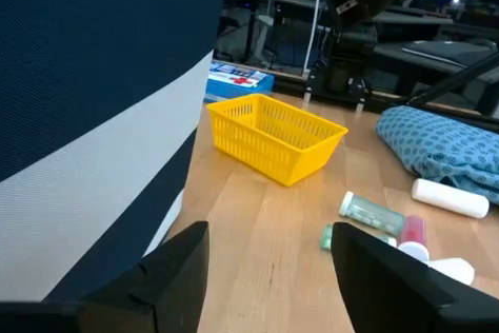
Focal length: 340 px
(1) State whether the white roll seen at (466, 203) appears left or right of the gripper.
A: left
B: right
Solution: B
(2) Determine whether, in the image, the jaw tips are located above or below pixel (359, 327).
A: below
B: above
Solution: B
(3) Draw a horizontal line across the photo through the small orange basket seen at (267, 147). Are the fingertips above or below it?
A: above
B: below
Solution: B
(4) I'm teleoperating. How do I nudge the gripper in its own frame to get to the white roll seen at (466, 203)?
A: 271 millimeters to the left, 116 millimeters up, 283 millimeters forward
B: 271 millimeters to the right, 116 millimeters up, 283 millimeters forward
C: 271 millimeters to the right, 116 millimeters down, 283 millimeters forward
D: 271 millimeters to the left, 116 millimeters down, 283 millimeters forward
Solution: C
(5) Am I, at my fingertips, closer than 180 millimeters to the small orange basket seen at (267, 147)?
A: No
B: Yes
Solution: A
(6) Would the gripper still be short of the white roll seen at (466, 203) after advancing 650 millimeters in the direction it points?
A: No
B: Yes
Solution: A
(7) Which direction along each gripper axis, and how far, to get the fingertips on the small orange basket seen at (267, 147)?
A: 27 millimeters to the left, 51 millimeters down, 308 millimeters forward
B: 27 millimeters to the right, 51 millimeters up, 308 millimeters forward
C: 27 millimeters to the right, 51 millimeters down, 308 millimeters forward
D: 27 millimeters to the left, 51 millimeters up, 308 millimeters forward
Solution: C
